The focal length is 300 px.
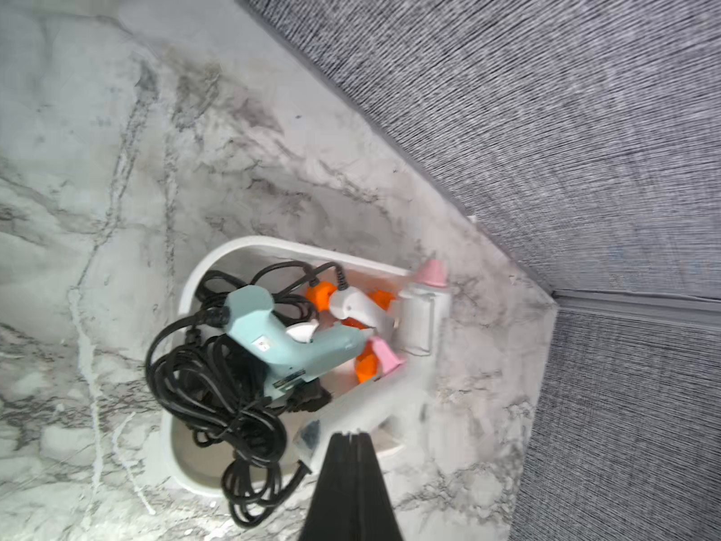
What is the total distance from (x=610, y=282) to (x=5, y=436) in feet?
2.56

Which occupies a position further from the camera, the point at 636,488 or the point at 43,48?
the point at 636,488

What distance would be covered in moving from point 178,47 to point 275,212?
12.8 centimetres

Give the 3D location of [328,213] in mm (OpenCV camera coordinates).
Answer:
(-32, -52, 300)

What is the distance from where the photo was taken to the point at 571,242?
48.8cm

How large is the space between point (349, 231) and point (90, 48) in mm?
228

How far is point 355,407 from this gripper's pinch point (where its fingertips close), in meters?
0.13

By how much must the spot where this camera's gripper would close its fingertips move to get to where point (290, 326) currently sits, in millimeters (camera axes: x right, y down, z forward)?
(-46, -14, 120)

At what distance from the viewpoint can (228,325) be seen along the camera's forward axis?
179mm

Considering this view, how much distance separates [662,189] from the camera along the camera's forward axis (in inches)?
13.70

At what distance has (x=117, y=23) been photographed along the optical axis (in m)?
0.19

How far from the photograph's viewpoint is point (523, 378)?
58.9 centimetres

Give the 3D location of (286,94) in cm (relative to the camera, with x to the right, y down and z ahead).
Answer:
(-6.6, -14.5, 26.6)

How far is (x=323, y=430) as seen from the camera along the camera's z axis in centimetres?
19.7

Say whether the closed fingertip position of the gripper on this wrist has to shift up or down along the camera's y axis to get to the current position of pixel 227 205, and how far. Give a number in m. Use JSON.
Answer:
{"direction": "up", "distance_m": 0.101}

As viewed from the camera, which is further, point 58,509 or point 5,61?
point 58,509

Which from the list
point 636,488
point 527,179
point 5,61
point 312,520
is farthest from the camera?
point 636,488

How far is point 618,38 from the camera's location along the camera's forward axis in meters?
0.23

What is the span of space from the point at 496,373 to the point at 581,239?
23.5 centimetres

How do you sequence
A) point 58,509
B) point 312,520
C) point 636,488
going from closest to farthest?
point 312,520 → point 58,509 → point 636,488

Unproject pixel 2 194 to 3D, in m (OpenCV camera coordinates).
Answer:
(-0.206, -0.041, 0.163)

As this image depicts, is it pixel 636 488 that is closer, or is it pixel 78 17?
pixel 78 17

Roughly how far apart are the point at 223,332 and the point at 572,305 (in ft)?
2.38

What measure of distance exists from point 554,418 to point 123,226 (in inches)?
30.44

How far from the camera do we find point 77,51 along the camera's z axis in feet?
0.59

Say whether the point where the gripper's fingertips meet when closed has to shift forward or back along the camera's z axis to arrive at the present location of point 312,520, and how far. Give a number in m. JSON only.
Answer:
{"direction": "back", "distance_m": 0.035}

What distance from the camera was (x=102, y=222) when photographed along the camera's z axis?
0.19 metres
